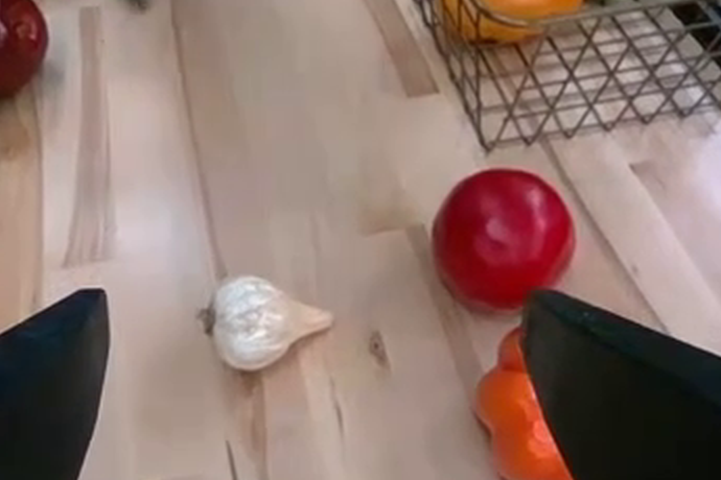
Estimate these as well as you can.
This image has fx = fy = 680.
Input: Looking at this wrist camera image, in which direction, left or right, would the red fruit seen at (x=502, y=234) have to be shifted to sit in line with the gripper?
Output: Left
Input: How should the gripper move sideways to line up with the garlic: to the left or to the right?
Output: Left
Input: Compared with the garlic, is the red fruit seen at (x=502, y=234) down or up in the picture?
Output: Up
